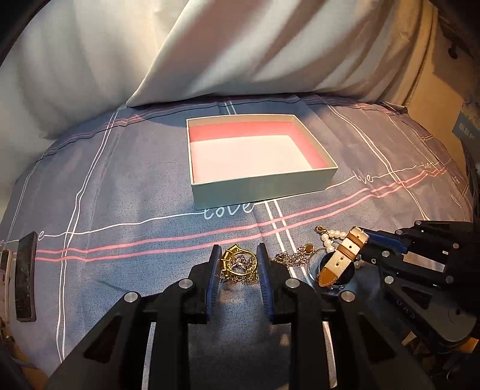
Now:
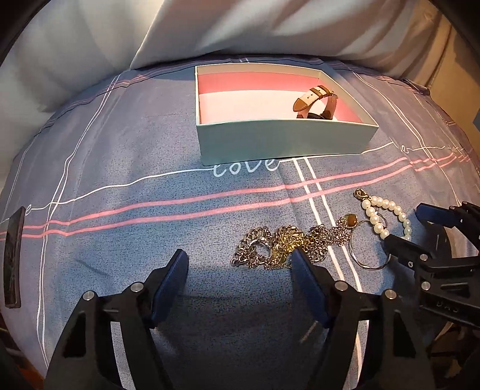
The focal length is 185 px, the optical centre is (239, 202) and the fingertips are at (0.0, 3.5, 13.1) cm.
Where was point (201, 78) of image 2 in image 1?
[191, 129]
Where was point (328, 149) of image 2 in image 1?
[295, 190]
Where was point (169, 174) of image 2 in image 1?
[171, 216]
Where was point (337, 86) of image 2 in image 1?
[305, 131]
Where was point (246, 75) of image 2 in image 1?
[229, 125]
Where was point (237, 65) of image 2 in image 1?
[222, 117]
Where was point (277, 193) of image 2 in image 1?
[251, 229]
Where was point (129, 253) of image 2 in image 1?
[145, 275]
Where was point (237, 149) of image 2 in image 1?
[221, 198]
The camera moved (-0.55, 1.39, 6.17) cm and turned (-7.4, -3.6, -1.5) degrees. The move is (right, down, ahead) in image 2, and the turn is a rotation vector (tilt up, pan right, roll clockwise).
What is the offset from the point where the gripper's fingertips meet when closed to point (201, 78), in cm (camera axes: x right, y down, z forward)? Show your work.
Match in image 1: (191, 129)
Lens distortion: too large to triangulate
Depth by eye: about 21.8 cm
Right of the camera: about -5.5 cm
Down from the camera: about -17.7 cm
From the fingertips = (right, down, depth) - fingertips = (-5.5, -17.7, 21.8) - (0.0, 3.5, 13.1) = (-5.5, -21.2, 8.7) cm
Is that point where the fingertips would close? no
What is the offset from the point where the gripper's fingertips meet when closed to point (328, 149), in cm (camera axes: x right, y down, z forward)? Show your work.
Match in image 1: (295, 190)
Lens distortion: too large to triangulate
Depth by eye: about 18.2 cm
Right of the camera: about 10.0 cm
Down from the camera: about -5.9 cm
From the fingertips = (right, down, depth) - fingertips = (10.0, -5.9, 18.2) - (0.0, 3.5, 13.1) = (10.0, -9.4, 5.1) cm
Is that point where the fingertips would close? no
